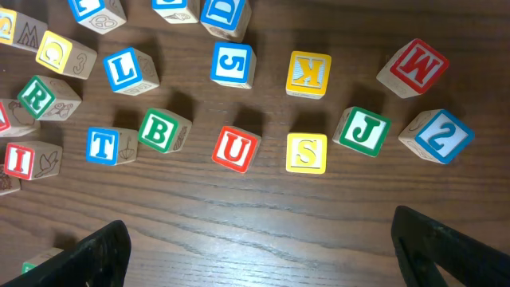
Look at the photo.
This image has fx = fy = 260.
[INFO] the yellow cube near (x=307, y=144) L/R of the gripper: right
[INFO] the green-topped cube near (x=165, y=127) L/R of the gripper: left
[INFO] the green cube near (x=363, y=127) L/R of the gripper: right
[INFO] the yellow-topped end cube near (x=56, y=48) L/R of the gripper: left
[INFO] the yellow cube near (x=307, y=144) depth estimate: 19.7 cm
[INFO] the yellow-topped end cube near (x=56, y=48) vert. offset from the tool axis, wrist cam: 5.3 cm up
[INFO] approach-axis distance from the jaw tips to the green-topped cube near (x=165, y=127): 12.7 cm
